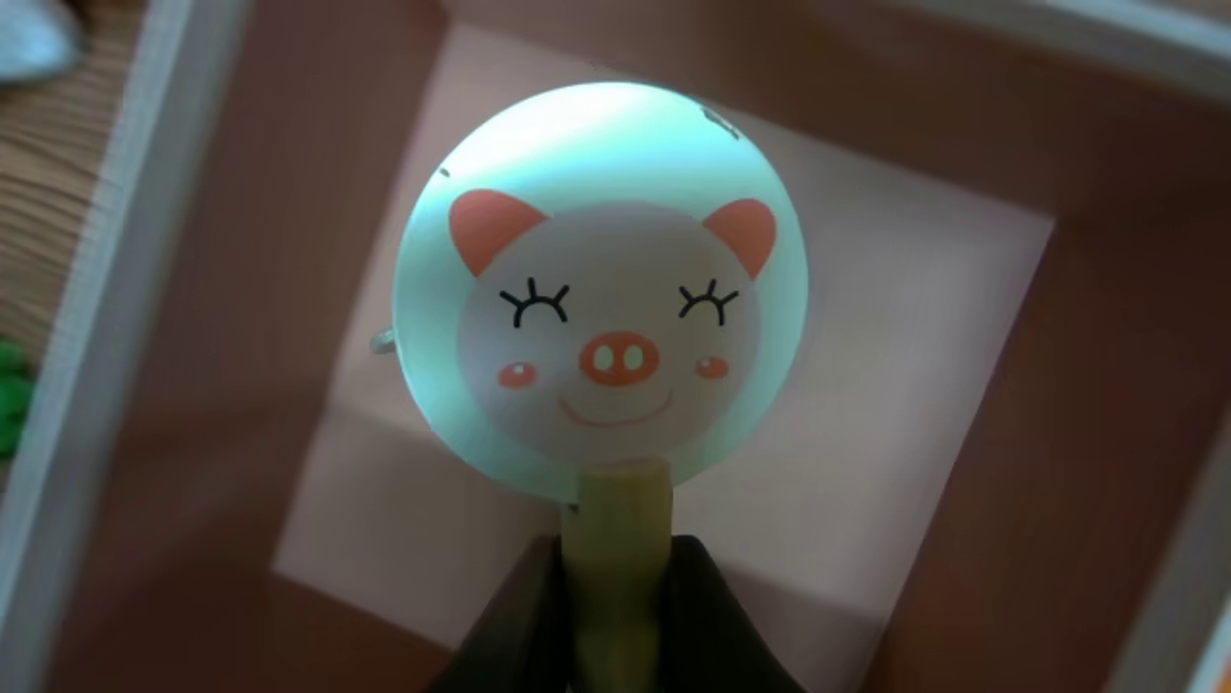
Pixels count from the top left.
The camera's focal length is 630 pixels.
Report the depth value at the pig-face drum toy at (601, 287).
I'd estimate 7.0 centimeters.

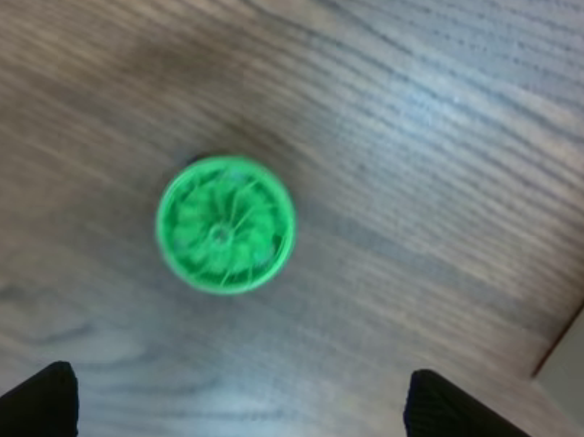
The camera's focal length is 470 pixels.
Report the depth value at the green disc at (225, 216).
I'd estimate 16.9 centimeters.

